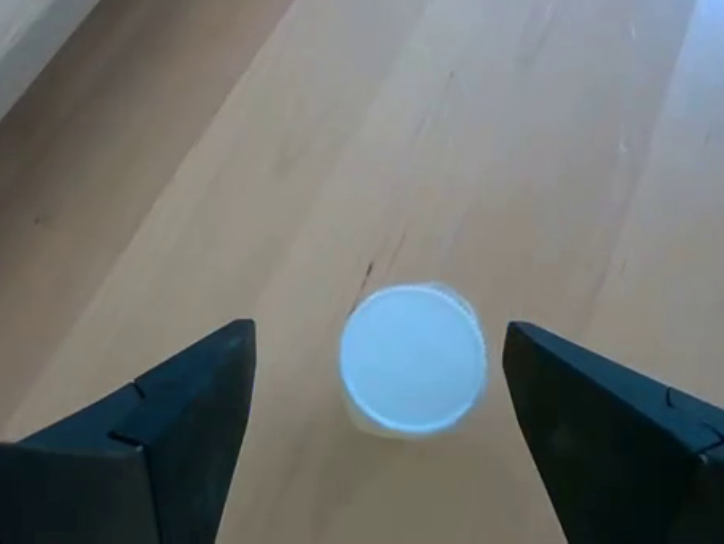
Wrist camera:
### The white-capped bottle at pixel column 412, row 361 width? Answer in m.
0.026 m.

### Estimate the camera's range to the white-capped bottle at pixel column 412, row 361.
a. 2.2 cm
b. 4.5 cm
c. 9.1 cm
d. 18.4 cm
c

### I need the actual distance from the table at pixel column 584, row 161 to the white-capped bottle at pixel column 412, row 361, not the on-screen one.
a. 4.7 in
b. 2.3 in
a

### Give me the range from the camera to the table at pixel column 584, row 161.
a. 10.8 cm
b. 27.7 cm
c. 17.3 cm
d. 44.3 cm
c

